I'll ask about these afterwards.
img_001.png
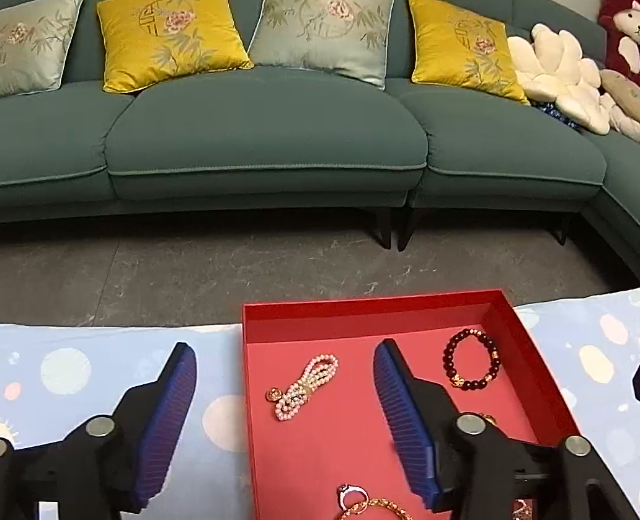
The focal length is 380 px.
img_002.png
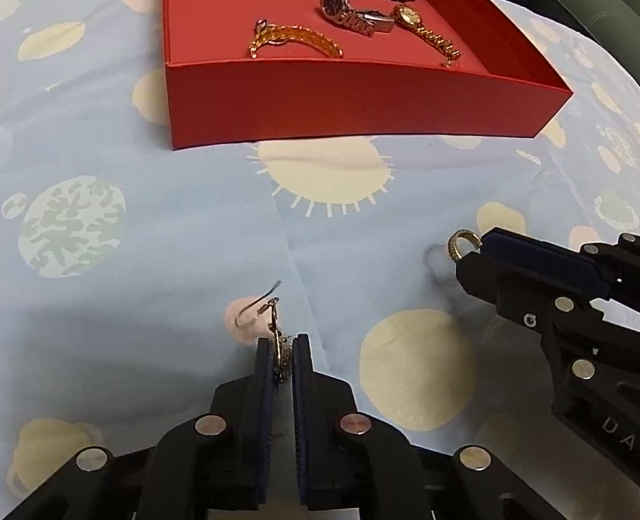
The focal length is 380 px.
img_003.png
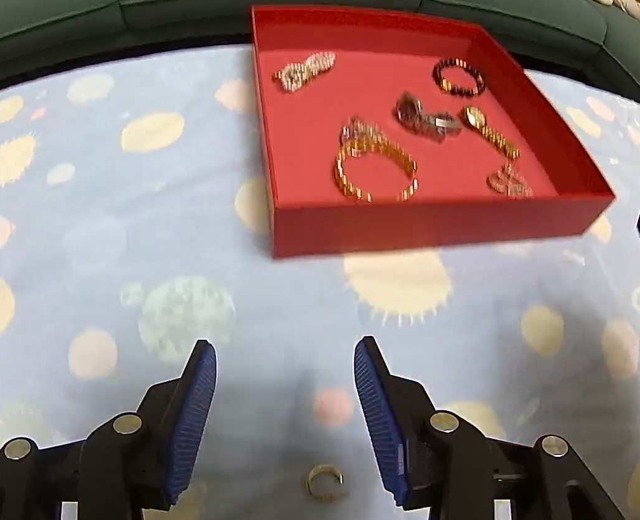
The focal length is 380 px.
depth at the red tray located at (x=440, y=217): 19.8 centimeters.
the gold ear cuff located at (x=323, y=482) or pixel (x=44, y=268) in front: The gold ear cuff located at (x=323, y=482).
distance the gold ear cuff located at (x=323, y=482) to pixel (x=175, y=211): 17.4 centimeters.
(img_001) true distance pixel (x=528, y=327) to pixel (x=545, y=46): 138.8 centimeters.
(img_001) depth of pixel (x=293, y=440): 25.7 centimeters.
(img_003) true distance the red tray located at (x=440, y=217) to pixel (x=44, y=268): 23.3 centimeters.
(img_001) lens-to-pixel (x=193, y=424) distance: 25.4 centimeters.
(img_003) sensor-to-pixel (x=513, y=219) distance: 21.2 centimeters.
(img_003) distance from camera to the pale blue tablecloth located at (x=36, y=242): 20.0 centimeters.
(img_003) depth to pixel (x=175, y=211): 22.3 centimeters.
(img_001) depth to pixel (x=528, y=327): 36.6 centimeters.
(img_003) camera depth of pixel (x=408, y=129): 28.8 centimeters.
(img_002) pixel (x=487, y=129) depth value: 21.3 centimeters.
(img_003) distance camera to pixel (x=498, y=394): 18.4 centimeters.
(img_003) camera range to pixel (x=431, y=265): 22.2 centimeters.
